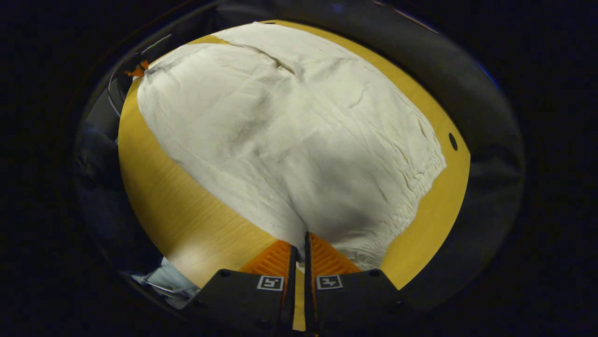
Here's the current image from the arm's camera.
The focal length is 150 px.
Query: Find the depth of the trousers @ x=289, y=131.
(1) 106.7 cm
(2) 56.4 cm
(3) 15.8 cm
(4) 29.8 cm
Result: (3)
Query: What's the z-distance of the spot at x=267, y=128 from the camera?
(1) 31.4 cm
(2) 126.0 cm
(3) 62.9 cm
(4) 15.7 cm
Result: (4)
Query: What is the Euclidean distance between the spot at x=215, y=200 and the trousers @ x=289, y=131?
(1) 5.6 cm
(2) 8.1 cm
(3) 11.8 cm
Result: (3)
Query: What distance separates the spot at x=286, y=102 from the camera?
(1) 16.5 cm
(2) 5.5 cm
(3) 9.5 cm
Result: (1)
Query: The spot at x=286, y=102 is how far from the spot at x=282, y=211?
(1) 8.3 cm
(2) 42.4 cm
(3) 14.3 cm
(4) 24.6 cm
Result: (3)
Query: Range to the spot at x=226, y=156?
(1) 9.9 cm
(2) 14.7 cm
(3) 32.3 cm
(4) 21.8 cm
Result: (2)
